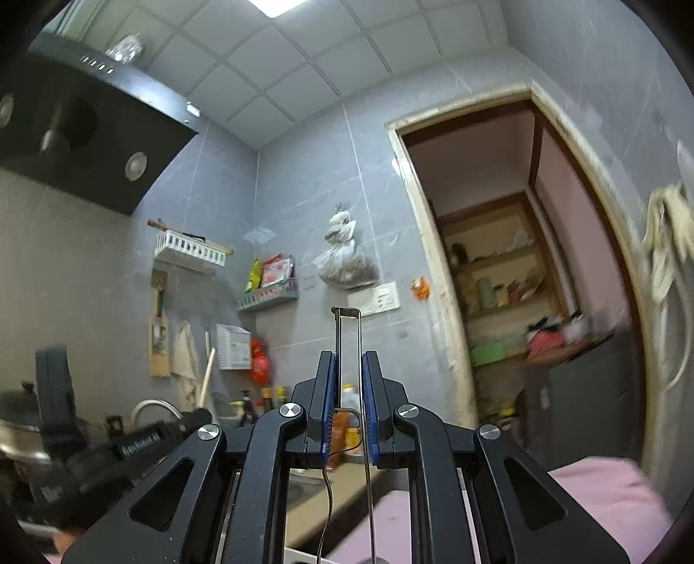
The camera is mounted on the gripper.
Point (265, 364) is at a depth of ninety-seven centimetres.
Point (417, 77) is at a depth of ninety-six centimetres.
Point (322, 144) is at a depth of one hundred fifteen centimetres.
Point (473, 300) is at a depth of one hundred ninety-one centimetres.
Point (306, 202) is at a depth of one hundred eleven centimetres.
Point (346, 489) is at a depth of fifty-one centimetres.
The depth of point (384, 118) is one hundred one centimetres.
